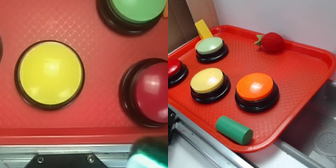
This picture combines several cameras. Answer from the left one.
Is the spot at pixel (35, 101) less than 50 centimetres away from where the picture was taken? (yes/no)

Yes

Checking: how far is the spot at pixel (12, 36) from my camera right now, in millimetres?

About 289 millimetres

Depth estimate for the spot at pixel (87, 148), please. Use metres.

About 0.287 metres

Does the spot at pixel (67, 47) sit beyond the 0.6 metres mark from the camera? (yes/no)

No

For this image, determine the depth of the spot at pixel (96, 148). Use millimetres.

About 289 millimetres

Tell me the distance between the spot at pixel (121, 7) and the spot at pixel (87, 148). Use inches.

About 7.0 inches

